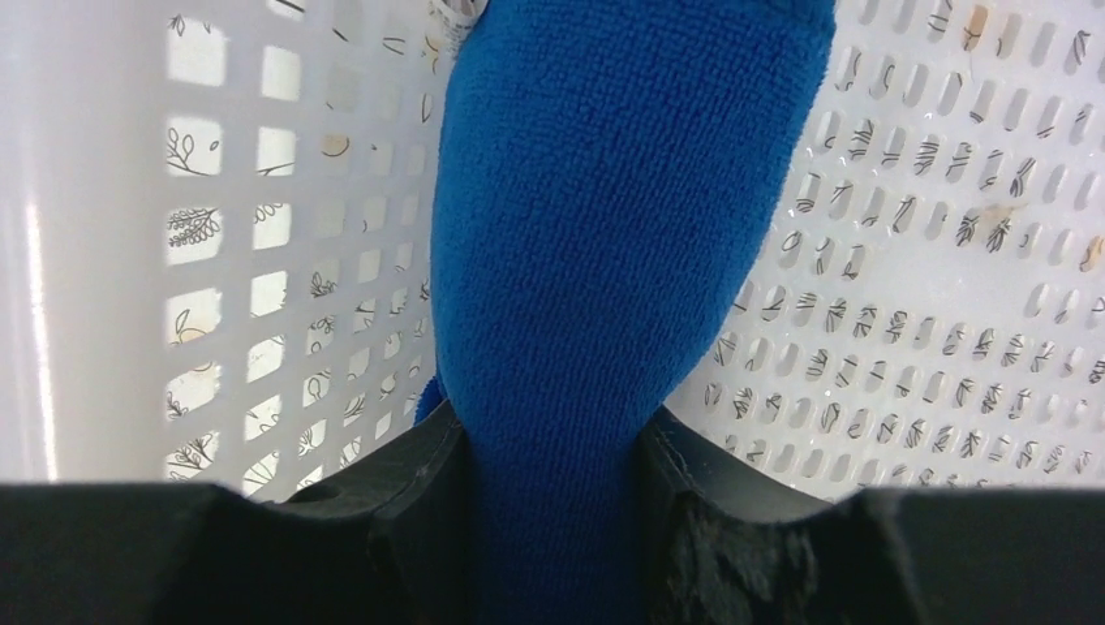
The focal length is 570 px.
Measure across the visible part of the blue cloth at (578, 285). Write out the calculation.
True size ≈ 5.4 cm
Opposite edges: (431, 237), (717, 331)
Size in the image = √((717 - 431)² + (331 - 237)²) = 301 px
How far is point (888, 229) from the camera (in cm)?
15.6
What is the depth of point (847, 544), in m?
0.037
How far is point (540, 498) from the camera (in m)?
0.102
